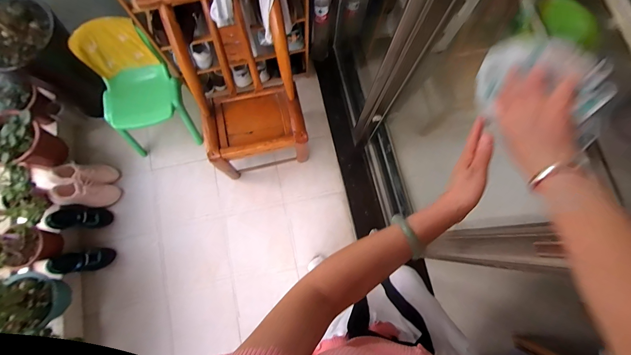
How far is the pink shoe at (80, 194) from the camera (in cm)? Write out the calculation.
Opposite edges: (47, 192), (121, 196)
True size across the line of sight: about 32.9 cm
Size in pixels = sqrt((121 - 47)^2 + (196 - 192)^2) = 74 px
Focal length: about 300 px
Distance from the camera = focal length * true size / size in pixels = 300 * 32.9 / 74 = 133.4 cm
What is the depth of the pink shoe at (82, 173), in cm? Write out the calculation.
Opposite edges: (51, 169), (121, 175)
True size across the line of sight: about 31.2 cm
Size in pixels = sqrt((121 - 51)^2 + (175 - 169)^2) = 70 px
Distance from the camera = focal length * true size / size in pixels = 300 * 31.2 / 70 = 133.7 cm
